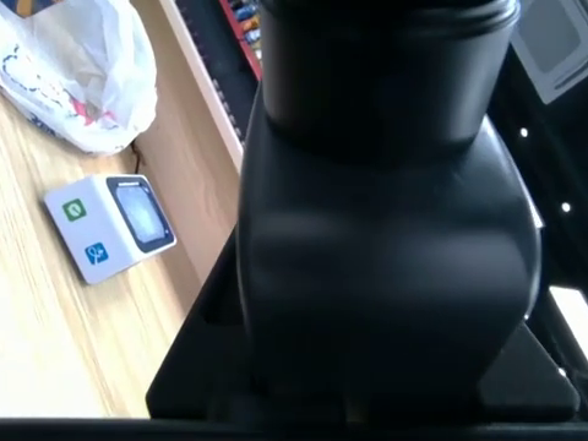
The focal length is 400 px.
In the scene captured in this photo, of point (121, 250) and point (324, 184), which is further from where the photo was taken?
point (121, 250)

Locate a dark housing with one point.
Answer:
(385,245)

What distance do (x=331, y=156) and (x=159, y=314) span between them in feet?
1.629

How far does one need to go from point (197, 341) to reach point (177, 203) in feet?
2.276

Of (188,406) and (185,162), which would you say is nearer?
(188,406)

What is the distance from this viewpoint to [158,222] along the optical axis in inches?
17.97

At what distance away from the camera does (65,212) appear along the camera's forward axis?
372mm

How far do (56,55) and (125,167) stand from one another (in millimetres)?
171

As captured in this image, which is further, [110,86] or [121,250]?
[110,86]

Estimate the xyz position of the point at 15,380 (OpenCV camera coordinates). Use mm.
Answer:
(-179, 103, 265)

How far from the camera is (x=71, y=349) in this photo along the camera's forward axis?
1.065 feet

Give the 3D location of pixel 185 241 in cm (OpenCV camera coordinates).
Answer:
(-19.2, 3.8, 72.9)

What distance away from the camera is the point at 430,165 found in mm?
54

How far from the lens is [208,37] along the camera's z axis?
2.249 m

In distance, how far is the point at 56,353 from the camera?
1.015 feet

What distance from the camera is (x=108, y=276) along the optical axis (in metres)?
0.377

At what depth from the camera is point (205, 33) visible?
7.379ft

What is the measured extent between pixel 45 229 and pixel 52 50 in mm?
318
